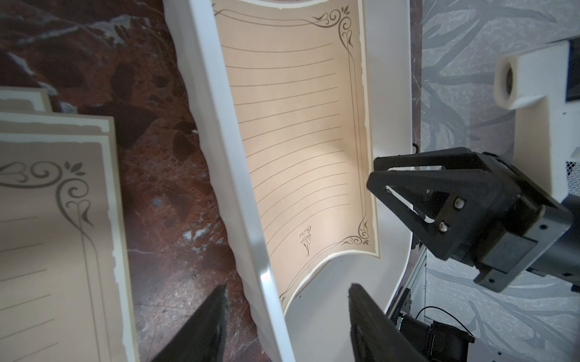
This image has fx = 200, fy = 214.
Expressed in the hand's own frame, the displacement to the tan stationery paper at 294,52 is 0.2 inches right, 4.0 inches up and 6.1 inches forward.
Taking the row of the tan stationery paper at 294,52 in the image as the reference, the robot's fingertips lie below it.
